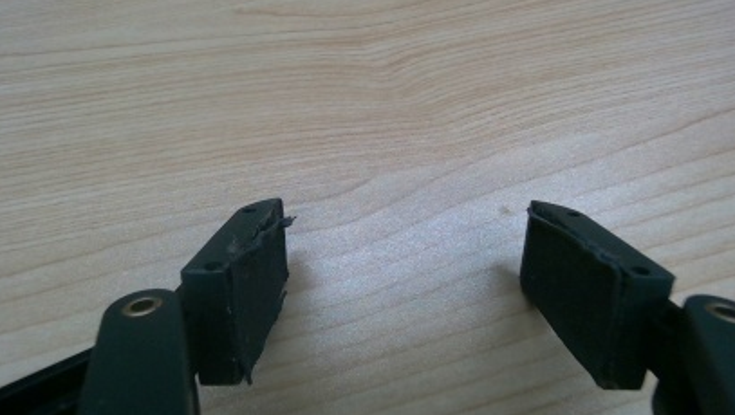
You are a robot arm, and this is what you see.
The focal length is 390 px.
<question>Is the distance from the camera to the surface at 699,213 greater than the distance to the surface at 253,15?</question>
<answer>No.</answer>
<question>Who's closer to the camera, the surface at 78,343 or the surface at 269,56?</question>
<answer>From the camera's viewpoint, the closer of the surface at 78,343 and the surface at 269,56 is the surface at 78,343.</answer>
<question>What is the depth value of the surface at 719,98, in meters?</question>
<answer>From where the picture was taken, the surface at 719,98 is about 0.138 m away.</answer>
